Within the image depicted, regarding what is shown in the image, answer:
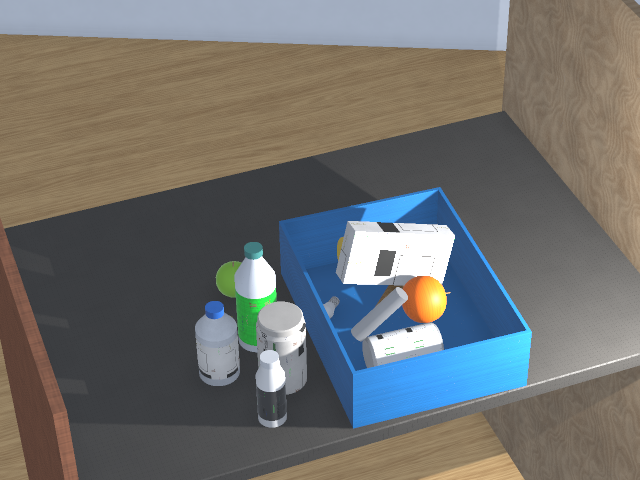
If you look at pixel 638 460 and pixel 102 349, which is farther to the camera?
pixel 638 460

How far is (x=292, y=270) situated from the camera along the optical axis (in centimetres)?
263.0

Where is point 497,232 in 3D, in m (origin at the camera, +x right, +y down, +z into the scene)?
(0.326, -0.014, 2.810)

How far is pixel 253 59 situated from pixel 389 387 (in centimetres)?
264.2

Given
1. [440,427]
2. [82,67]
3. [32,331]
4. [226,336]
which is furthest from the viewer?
[82,67]

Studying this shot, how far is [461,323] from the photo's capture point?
261.7 cm

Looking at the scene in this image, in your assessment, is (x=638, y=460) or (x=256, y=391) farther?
(x=638, y=460)

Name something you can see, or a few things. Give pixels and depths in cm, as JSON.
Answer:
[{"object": "bottle", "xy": [252, 293], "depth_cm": 249.0}, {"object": "can", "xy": [401, 344], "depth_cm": 249.0}]

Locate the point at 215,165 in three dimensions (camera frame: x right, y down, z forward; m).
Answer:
(-0.305, -0.217, 4.460)

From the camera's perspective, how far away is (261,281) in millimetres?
2484

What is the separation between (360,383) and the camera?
7.796ft

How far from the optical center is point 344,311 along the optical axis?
2.645 metres

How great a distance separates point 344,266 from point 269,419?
28.5 centimetres

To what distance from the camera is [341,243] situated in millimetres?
2590

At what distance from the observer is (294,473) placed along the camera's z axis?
353.4cm

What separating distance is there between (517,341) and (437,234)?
0.235 metres

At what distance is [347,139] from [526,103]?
158.1cm

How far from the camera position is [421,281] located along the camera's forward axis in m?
2.512
